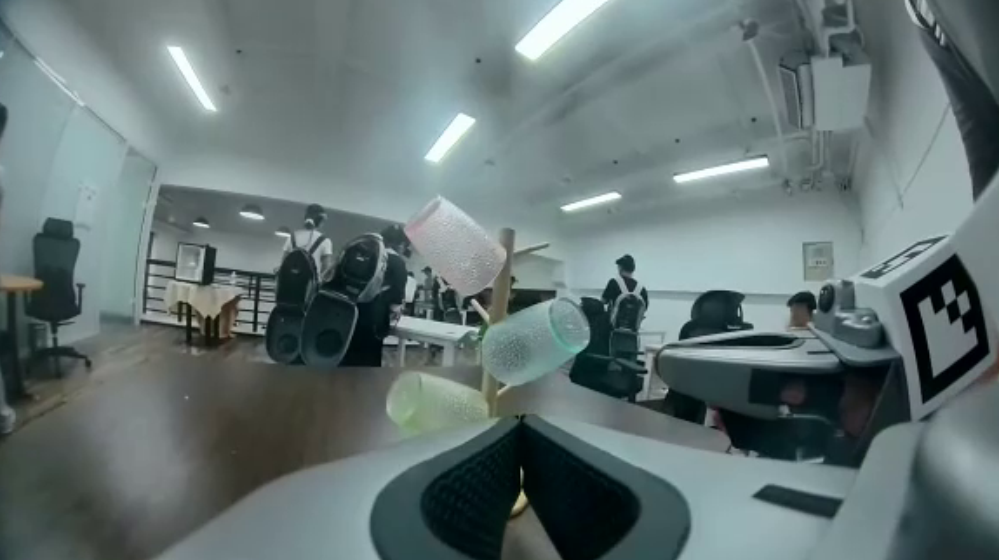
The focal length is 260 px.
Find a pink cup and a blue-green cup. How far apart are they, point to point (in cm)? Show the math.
Pink cup: at (456, 244), depth: about 26.1 cm
Blue-green cup: at (538, 340), depth: about 24.9 cm
Difference across the image: about 12.5 cm
Depth difference = 26.1 - 24.9 = 1.2 cm
Distance = sqrt(difference across the image^2 + depth difference^2) = sqrt(12.5^2 + 1.2^2) = 12.6 cm
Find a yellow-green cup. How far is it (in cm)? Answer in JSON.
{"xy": [432, 402], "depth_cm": 24.3}
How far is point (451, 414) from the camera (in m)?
0.250
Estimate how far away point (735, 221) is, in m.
3.764
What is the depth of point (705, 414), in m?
1.043
